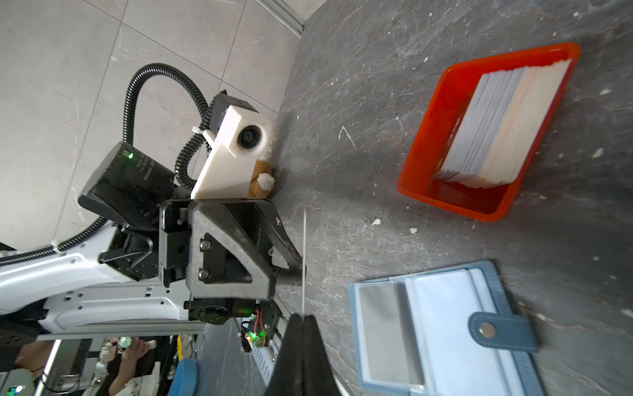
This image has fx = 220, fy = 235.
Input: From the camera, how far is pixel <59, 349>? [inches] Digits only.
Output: 24.9
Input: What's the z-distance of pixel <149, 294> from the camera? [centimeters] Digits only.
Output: 37.8
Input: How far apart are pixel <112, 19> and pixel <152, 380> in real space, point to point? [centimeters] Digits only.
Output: 132.2
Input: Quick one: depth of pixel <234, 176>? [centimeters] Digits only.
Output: 19.5
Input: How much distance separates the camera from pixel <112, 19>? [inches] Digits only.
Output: 21.5
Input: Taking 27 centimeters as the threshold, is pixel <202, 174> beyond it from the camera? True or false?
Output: false
